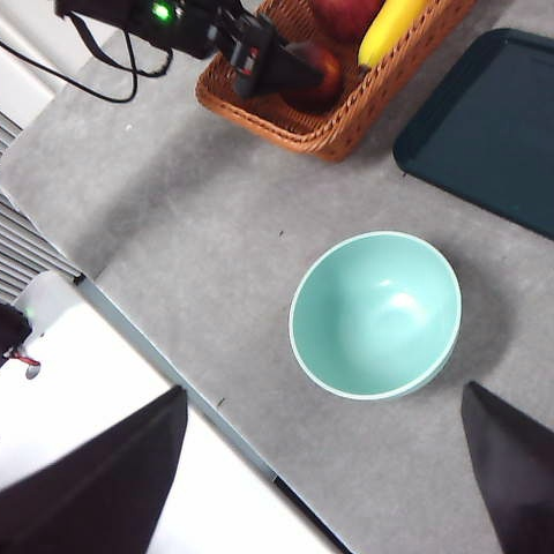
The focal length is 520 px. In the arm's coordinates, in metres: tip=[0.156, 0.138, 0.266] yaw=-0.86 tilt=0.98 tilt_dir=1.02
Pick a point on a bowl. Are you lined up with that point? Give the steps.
Bowl: at (375, 315)
Going straight down, the gripper lands at: (489, 518)
Error right in the picture ≈ -0.062 m
Error up in the picture ≈ 0.143 m
Picture right, in the arm's axes = (cos(yaw), sin(yaw)) = (cos(-0.86), sin(-0.86)) = (0.652, -0.758)
Picture up, in the arm's axes = (-sin(yaw), cos(yaw)) = (0.758, 0.652)
Move = error right · picture right + error up · picture up = -0.062 · (0.652, -0.758) + 0.143 · (0.758, 0.652) = (0.068, 0.140) m
Goal = tip + move = (0.156, 0.138) + (0.068, 0.140) = (0.224, 0.278) m
Length of the move = √(0.068² + 0.140²) = 0.156 m
Lined up (within 0.02 m)? 0.156 ≥ 0.02, so no
